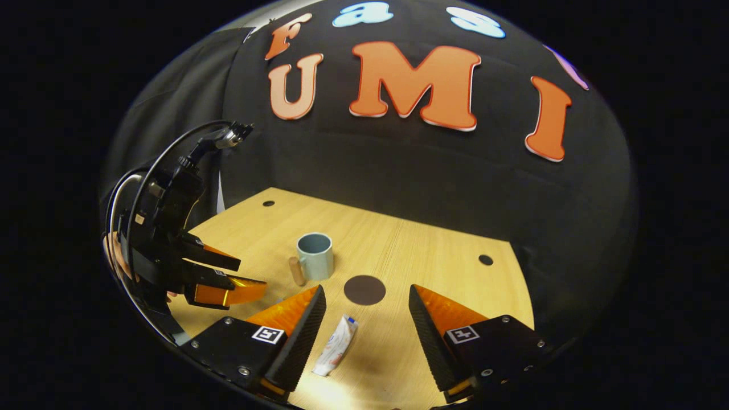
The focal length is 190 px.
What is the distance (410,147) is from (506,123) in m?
0.272

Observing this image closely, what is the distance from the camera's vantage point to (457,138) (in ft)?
1.237

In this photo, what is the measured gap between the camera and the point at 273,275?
35.3 cm

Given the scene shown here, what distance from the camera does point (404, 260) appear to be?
1.435ft

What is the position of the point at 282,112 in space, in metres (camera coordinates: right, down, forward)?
(-0.304, -0.401, 0.526)

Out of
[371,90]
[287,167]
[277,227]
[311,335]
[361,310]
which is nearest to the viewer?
[311,335]

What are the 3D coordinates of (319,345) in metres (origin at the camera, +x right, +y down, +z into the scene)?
(-0.079, 0.264, 0.222)

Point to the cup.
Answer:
(315, 255)

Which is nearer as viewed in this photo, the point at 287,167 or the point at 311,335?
the point at 311,335

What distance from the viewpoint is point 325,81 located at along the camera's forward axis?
0.416 meters

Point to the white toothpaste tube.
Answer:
(337, 345)

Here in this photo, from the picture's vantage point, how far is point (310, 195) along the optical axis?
2.248ft

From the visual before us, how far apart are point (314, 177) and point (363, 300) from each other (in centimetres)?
48.5

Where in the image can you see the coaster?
(364, 289)

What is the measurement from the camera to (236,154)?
0.594 meters

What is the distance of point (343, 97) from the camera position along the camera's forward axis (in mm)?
428

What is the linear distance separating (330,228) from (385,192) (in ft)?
0.674

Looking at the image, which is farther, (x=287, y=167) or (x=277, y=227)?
(x=287, y=167)

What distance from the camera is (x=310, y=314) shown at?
95 millimetres

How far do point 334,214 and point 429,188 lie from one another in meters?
0.312
